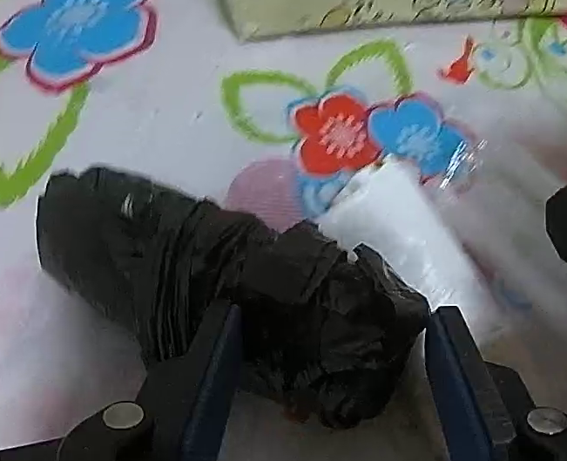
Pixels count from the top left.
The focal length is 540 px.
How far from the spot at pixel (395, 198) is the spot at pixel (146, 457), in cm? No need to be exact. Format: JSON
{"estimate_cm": 10}
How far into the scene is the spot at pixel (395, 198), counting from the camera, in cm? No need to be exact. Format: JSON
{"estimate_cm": 15}
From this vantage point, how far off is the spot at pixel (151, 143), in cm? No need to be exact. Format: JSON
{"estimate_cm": 19}
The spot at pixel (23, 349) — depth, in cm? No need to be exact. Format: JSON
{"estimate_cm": 15}
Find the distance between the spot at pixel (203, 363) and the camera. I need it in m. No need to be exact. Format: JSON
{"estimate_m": 0.10}
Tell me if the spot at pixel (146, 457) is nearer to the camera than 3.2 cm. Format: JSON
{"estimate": false}
